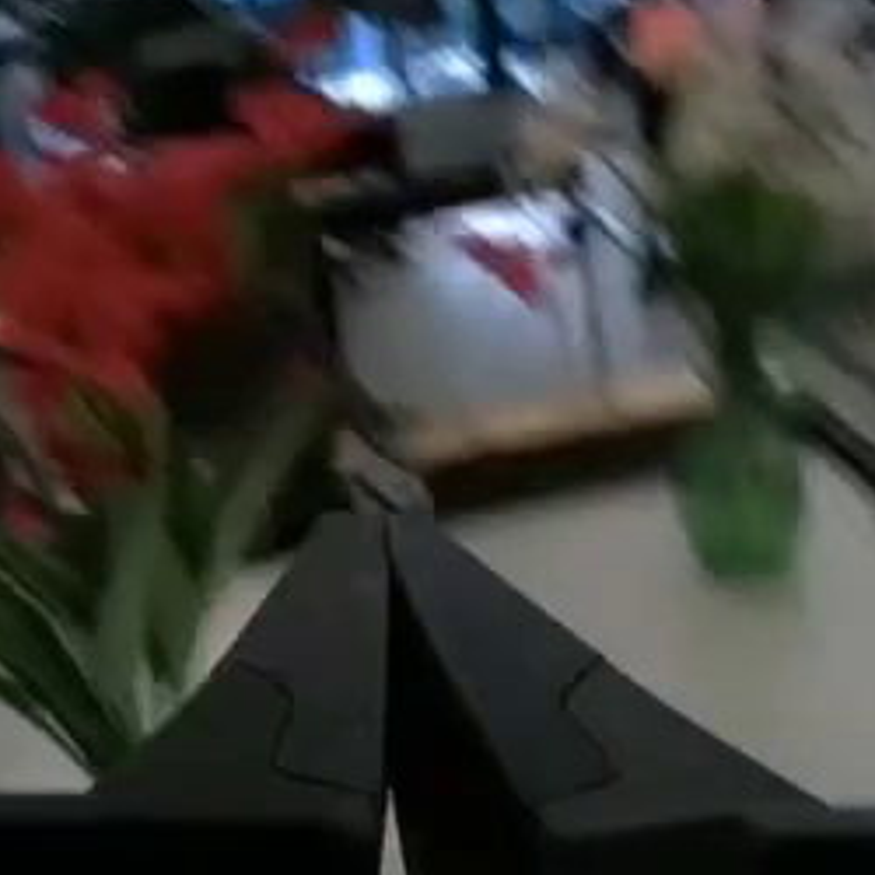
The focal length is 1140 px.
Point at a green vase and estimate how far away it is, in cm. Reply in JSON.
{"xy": [736, 477], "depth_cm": 65.4}
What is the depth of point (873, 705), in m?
0.558
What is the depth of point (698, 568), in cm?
69.6
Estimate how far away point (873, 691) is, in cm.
56.6
